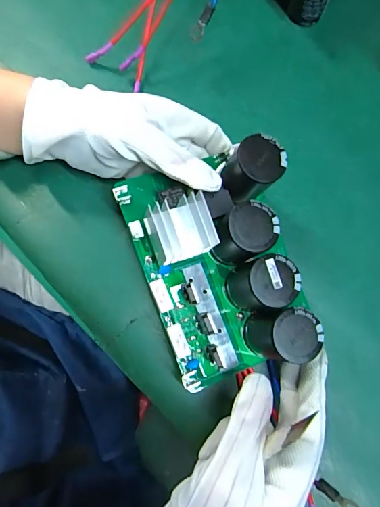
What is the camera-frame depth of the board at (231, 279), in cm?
26.6
